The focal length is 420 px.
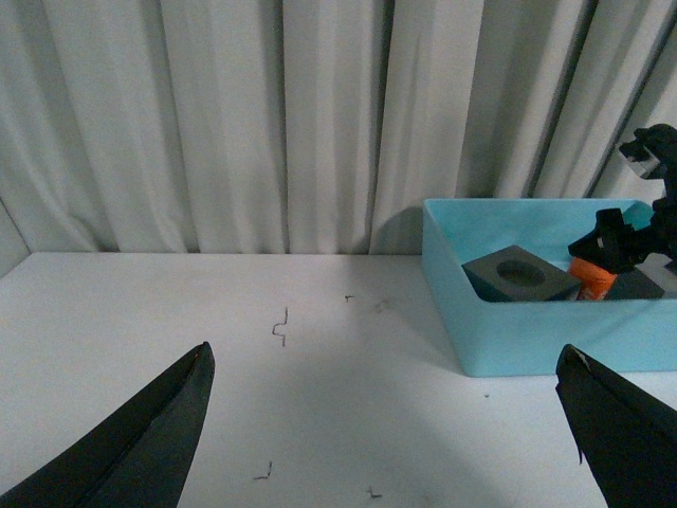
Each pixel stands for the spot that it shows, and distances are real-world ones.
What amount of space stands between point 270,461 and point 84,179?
0.460 m

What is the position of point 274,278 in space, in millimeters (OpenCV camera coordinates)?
(-88, 26, 584)

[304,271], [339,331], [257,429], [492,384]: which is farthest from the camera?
[304,271]

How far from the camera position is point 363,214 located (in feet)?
1.969

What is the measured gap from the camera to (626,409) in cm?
7.8

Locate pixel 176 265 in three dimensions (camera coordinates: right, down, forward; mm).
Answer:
(-235, 7, 612)

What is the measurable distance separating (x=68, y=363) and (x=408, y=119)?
1.544ft

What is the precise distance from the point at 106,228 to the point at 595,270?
0.646 m

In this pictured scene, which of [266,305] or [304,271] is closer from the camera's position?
[266,305]

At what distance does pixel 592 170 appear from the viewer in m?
0.572

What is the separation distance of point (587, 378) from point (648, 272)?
0.478m

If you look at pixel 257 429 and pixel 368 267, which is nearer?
pixel 257 429

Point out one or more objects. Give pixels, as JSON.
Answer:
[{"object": "box", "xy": [529, 339]}]

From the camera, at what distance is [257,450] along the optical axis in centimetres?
36.3

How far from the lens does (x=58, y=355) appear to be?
45.8cm

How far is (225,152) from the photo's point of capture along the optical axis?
538 mm

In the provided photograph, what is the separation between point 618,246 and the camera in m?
0.424

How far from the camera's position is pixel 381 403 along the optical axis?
0.407 meters
